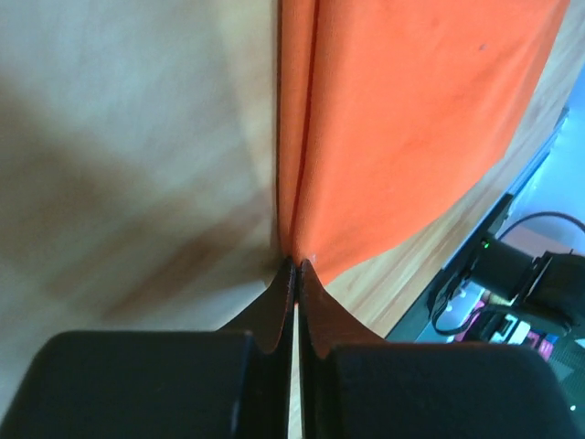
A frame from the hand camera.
<question>Advance the TCP 3 cm along its approach direction: would it remain short of the orange cloth located at (405,93)? Reply YES or NO.</question>
<answer>YES</answer>
<question>Which side would I find the orange cloth located at (405,93) on relative to my fingers, left or right?</question>
<answer>I'd say right.</answer>
